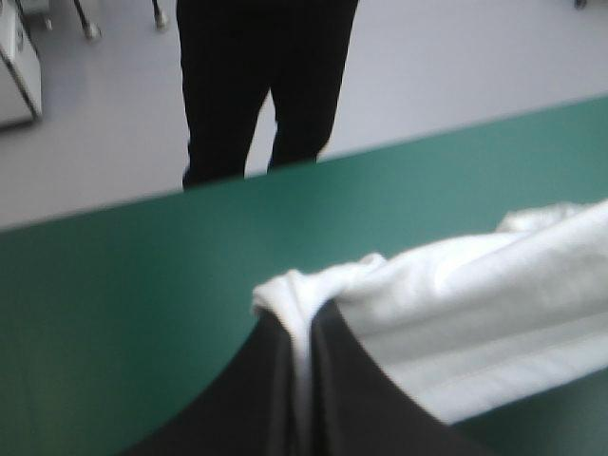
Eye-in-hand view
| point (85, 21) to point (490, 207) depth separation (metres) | 2.04 |
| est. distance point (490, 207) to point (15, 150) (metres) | 2.11 |
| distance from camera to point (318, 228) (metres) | 0.63 |
